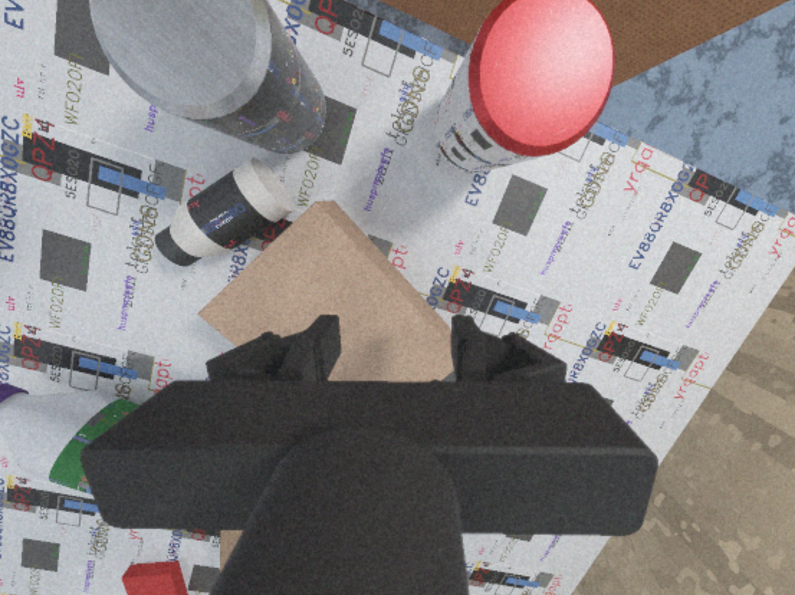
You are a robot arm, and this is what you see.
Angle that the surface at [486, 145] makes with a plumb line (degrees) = 0°
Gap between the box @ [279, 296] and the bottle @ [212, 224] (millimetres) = 12 mm
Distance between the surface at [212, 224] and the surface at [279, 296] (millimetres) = 70 mm
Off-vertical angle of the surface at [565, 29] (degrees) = 90°
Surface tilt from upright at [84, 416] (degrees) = 19°
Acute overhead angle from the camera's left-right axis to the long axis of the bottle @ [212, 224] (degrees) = 32°
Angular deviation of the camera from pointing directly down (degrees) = 18°
